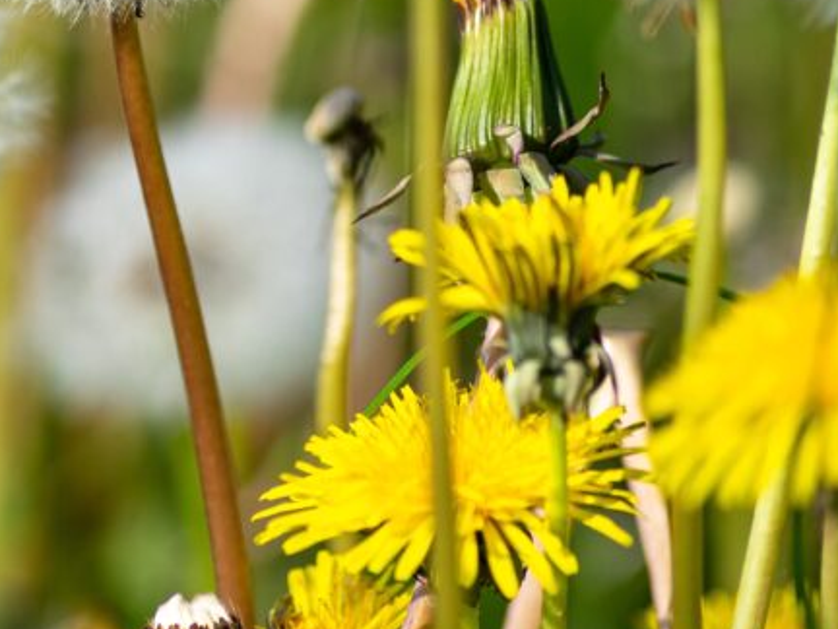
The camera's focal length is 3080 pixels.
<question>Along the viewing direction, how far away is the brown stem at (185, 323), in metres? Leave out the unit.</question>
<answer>0.363</answer>
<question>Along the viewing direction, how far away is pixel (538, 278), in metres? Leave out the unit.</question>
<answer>0.334</answer>
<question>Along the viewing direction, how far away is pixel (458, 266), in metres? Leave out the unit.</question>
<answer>0.342</answer>
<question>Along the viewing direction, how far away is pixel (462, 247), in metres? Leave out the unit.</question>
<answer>0.343</answer>
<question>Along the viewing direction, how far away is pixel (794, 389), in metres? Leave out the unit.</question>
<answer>0.313</answer>
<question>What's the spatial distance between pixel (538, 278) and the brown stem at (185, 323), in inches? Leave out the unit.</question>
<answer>1.9</answer>
